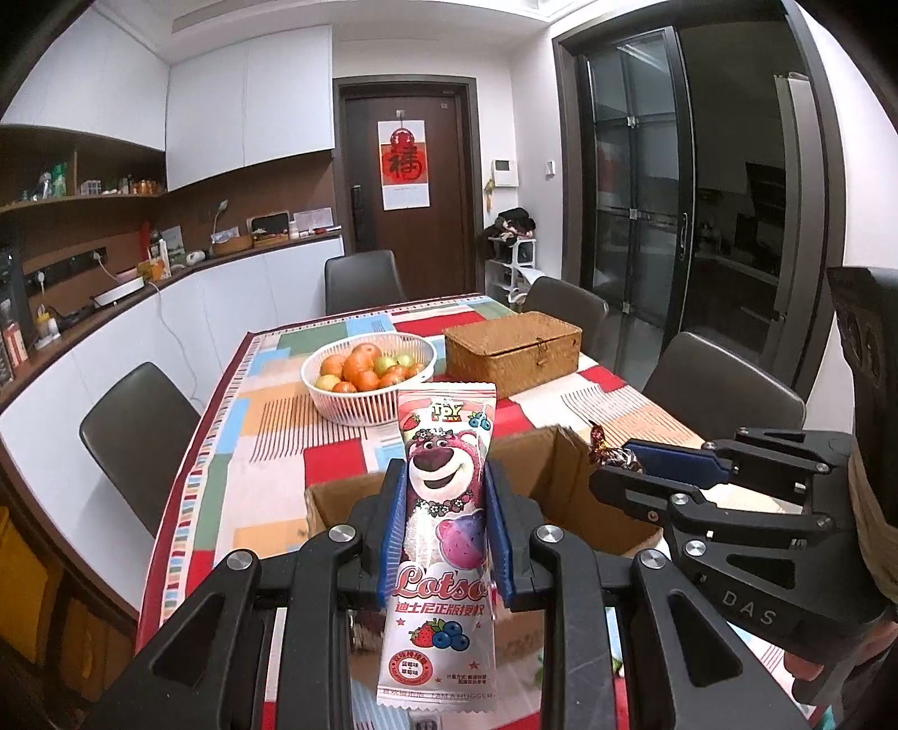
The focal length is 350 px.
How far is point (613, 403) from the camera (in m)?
0.577
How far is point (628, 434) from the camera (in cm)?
49.8
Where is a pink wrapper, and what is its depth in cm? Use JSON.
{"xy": [438, 660], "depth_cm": 7.7}
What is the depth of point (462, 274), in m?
2.539
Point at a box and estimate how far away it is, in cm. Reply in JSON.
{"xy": [525, 351], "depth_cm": 59.6}
